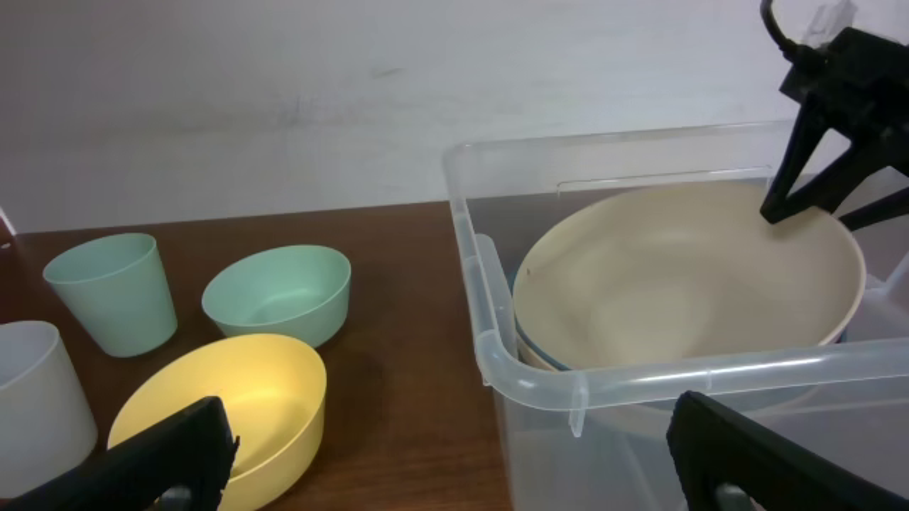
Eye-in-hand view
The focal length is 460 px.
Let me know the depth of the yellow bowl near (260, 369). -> 31.7 cm
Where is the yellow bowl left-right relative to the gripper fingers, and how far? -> left: 13.5 cm
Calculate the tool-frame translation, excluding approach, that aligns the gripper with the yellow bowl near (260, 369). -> left: 13.5 cm / down: 13.8 cm
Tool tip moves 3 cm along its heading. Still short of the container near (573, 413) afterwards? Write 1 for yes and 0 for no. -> 1
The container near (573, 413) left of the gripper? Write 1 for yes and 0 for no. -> 0
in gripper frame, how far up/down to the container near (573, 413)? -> down: 6.0 cm
